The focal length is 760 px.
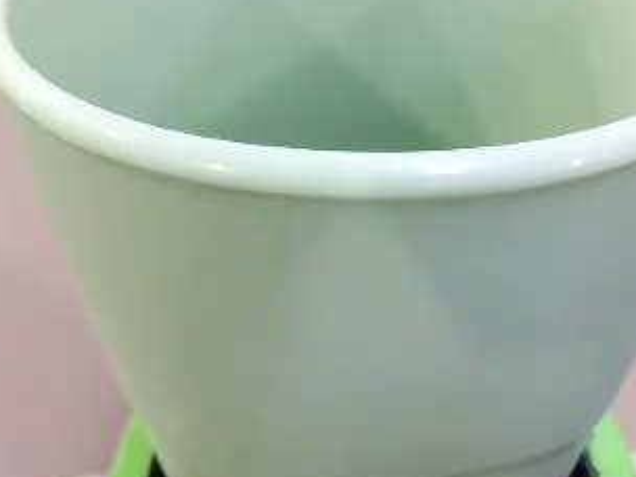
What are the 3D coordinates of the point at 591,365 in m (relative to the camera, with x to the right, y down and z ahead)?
(0.027, 0.013, 0.071)

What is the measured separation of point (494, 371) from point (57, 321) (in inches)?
8.41

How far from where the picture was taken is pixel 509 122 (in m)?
0.12

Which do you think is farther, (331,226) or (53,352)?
(53,352)

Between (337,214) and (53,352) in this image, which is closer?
(337,214)

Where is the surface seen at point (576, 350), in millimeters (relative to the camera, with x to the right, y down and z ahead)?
(23, 11, 67)

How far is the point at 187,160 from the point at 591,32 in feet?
0.24

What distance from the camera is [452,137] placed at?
0.411 feet

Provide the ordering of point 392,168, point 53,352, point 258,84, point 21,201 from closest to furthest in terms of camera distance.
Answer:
point 392,168, point 258,84, point 53,352, point 21,201

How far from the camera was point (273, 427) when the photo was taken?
7.1 centimetres

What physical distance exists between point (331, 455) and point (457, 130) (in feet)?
0.22

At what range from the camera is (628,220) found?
0.06 metres

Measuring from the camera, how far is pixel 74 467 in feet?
0.71

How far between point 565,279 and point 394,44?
2.76 inches

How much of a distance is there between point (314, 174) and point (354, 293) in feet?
0.04

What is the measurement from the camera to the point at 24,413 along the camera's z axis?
22.7cm

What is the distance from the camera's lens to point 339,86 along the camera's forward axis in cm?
12.3

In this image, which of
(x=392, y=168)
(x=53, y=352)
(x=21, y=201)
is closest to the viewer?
(x=392, y=168)

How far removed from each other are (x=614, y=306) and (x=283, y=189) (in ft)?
0.11

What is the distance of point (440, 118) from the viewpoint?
0.408ft

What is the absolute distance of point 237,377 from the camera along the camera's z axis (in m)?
0.07

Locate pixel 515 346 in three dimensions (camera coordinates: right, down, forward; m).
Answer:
(0.017, 0.009, 0.062)

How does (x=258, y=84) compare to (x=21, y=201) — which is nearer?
(x=258, y=84)
